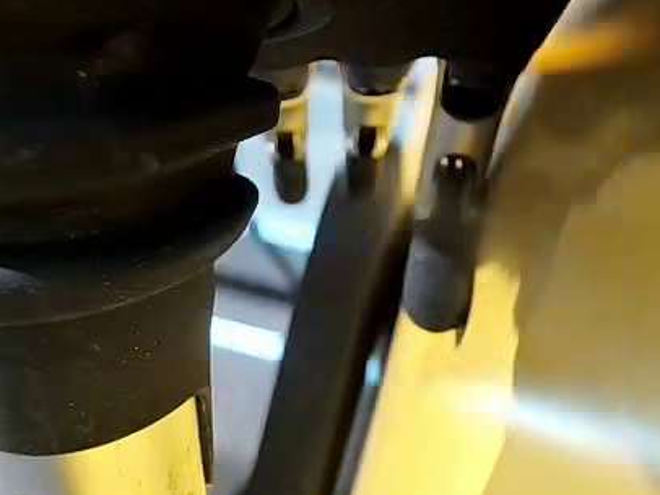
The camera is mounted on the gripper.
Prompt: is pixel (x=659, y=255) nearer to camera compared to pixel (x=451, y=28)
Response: Nope.

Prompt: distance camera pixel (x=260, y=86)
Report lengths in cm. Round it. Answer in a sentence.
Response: Measured from the camera, pixel (x=260, y=86) is 6 centimeters away.

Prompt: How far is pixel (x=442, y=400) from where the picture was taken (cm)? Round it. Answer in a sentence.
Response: Pixel (x=442, y=400) is at a depth of 15 centimeters.

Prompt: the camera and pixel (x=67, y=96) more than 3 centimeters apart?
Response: Yep.

